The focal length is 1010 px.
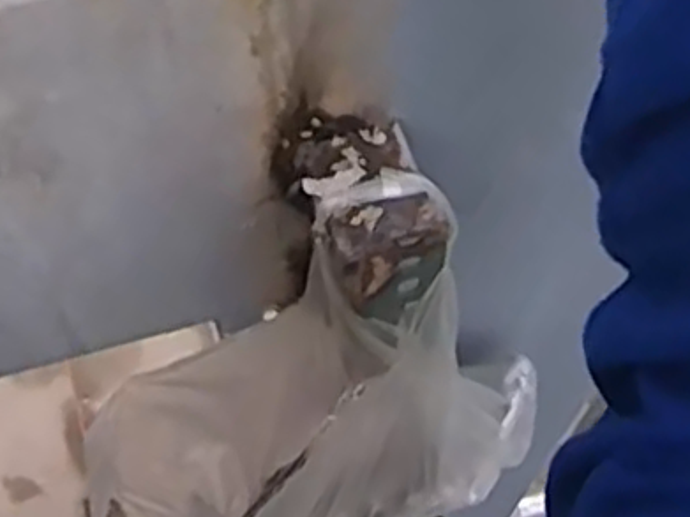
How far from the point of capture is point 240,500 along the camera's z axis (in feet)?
1.986

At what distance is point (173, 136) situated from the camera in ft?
1.158

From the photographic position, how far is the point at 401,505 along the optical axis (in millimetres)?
532

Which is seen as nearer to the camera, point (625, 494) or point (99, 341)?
point (625, 494)

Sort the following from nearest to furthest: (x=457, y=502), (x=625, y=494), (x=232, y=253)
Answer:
1. (x=625, y=494)
2. (x=232, y=253)
3. (x=457, y=502)

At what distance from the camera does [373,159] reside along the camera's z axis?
14.70 inches

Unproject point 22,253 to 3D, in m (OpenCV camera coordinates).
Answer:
(-0.124, -0.002, 0.389)

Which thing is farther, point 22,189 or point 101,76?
point 22,189

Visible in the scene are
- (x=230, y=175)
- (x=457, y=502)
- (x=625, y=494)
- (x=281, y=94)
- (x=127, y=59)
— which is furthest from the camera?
(x=457, y=502)

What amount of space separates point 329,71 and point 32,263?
5.65 inches

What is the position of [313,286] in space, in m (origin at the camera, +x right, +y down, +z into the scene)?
(-0.013, 0.012, 0.421)

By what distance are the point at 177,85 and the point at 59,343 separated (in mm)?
170

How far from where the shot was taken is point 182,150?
363 millimetres

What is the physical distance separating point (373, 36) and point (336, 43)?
0.013m

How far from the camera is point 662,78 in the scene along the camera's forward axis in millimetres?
183

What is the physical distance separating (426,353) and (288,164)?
10.8 centimetres

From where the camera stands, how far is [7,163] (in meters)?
0.339

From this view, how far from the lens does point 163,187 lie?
37.9 cm

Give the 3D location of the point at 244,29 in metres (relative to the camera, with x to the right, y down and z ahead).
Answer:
(-0.031, -0.071, 0.317)

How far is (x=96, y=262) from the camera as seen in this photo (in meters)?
0.410

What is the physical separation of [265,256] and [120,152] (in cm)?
10.9

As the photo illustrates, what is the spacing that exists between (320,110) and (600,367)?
0.151 metres

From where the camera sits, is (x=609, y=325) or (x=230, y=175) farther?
(x=230, y=175)
